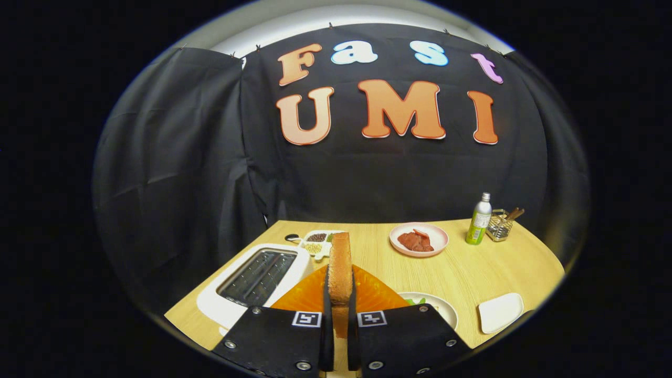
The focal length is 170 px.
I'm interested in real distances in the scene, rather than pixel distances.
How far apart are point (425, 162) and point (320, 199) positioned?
0.558 metres

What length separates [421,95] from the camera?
0.562 m

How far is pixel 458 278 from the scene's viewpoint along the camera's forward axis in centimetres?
31.7

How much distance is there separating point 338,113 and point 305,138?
217 mm

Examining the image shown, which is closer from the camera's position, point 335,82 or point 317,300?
point 317,300

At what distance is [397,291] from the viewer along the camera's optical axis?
32.8cm

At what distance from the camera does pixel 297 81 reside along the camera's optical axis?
69.1cm

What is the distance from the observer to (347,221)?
2.908 feet

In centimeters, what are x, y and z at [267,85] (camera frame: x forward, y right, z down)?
(74.5, -43.1, -75.0)

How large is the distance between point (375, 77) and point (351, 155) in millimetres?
457

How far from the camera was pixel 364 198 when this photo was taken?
2.693 feet

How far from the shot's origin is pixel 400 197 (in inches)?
30.23

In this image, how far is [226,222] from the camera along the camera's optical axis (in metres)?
0.753

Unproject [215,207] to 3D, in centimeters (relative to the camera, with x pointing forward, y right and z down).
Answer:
(70.5, -63.2, 6.6)

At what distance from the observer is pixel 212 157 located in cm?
67.0

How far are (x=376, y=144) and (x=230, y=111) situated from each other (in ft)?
2.712

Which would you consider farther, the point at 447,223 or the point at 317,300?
the point at 447,223

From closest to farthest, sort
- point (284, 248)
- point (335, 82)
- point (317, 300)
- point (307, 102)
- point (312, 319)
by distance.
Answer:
point (312, 319)
point (317, 300)
point (284, 248)
point (335, 82)
point (307, 102)

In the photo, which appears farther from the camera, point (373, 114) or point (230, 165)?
point (230, 165)

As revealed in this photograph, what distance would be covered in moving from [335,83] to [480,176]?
0.860 meters

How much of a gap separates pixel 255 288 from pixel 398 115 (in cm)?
79.4

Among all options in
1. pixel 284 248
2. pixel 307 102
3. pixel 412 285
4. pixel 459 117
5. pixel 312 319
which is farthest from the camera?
pixel 307 102

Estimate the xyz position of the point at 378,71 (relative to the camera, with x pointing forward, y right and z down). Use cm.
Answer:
(57.0, 17.7, -66.0)
